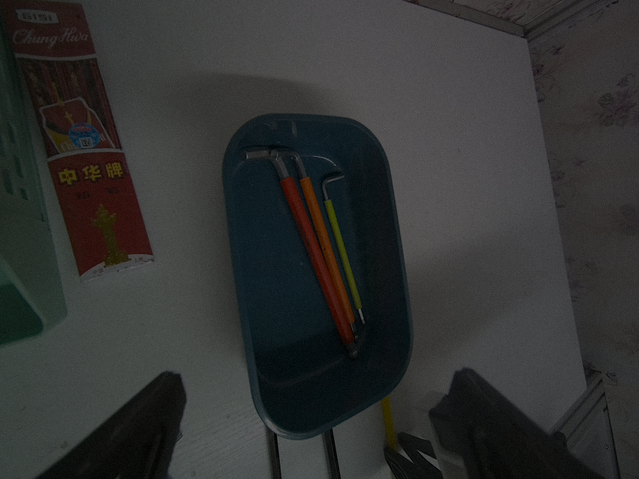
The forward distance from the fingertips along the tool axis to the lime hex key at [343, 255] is 21.1 centimetres.
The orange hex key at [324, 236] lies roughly 21.8 centimetres from the fingertips.
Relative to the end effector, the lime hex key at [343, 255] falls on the right.
